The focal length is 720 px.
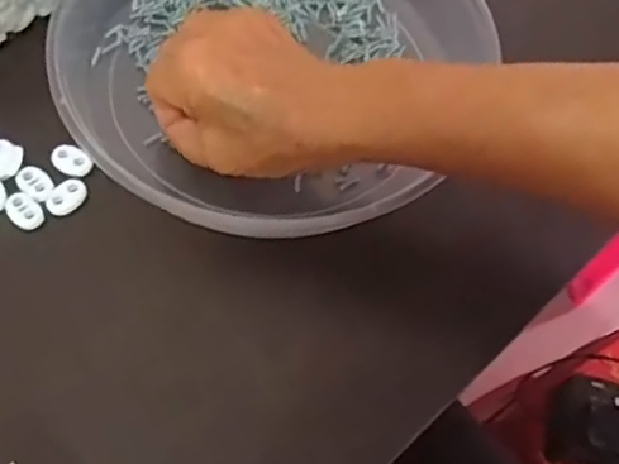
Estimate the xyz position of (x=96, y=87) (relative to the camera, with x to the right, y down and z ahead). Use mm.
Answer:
(-123, -81, 407)

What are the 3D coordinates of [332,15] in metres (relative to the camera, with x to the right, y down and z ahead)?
(0.011, -0.131, 0.456)

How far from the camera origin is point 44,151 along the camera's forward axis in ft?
1.246

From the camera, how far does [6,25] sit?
412 mm

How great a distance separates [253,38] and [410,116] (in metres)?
0.080

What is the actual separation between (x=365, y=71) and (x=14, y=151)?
187 millimetres

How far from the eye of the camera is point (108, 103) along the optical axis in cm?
40.4

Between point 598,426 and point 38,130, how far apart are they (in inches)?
19.47

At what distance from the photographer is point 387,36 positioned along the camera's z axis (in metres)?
0.448

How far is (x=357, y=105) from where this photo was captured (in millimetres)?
314

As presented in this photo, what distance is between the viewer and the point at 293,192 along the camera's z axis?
0.389 meters

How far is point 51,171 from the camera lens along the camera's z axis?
0.373m

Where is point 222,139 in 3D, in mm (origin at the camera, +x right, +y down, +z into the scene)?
(-42, -42, 333)

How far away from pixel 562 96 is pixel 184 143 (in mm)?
172

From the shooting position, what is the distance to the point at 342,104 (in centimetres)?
31.6

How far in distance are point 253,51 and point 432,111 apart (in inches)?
3.28

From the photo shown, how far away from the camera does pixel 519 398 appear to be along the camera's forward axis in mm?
714

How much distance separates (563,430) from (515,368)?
803 millimetres
